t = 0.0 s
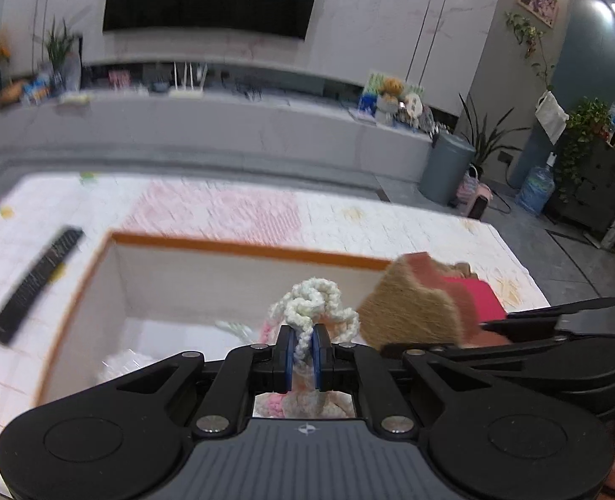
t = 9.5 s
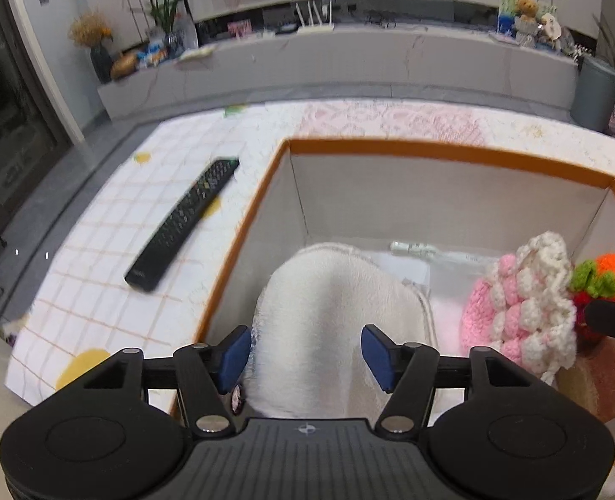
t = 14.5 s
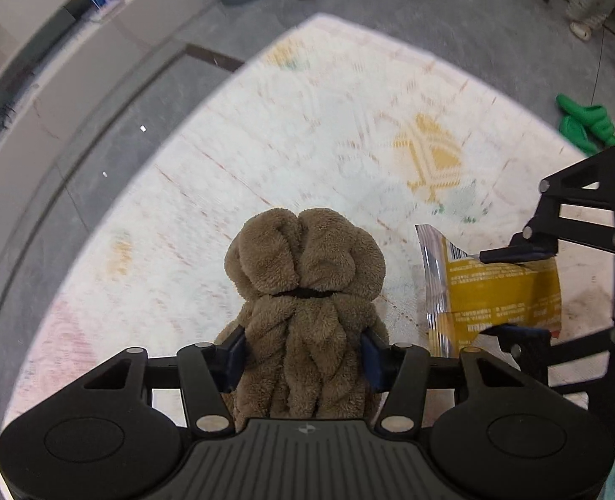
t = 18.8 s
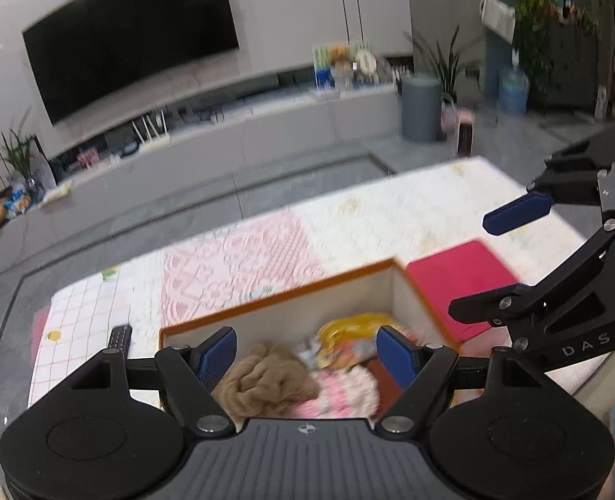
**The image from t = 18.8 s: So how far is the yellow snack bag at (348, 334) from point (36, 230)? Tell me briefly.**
Around 2.06 meters, point to point.

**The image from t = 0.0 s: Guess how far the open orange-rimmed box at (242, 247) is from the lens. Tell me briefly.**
0.30 meters or so.

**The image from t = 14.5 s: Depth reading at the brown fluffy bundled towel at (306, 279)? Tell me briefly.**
Maybe 0.13 meters.

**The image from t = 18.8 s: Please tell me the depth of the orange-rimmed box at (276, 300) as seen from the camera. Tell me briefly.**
Roughly 0.35 meters.

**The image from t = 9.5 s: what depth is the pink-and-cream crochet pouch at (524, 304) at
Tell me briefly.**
Approximately 0.16 meters.

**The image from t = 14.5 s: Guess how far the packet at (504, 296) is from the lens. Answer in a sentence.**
It's roughly 0.13 meters from the lens.

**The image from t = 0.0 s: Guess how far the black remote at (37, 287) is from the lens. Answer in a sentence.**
That's 0.29 meters.

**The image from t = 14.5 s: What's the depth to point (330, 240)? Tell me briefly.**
0.13 meters, roughly.

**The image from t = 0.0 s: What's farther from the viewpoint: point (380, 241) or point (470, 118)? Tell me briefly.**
Point (470, 118).

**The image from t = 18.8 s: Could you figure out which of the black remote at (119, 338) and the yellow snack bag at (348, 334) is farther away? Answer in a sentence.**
The black remote sits farther back.

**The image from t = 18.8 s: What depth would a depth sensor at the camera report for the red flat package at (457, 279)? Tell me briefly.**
About 0.32 meters from the camera.

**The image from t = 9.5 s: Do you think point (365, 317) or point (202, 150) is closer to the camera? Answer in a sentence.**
It looks like point (365, 317) is nearer.

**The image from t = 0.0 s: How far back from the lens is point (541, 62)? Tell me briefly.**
About 1.52 meters.

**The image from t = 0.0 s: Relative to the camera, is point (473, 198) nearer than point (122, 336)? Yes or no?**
no

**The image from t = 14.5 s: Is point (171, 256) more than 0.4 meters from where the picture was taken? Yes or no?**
no

